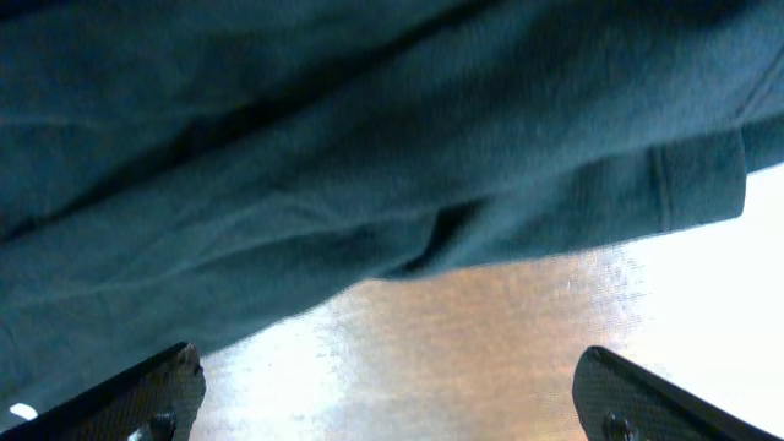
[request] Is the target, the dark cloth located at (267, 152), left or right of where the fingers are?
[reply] left
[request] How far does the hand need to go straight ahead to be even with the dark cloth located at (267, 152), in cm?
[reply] 9
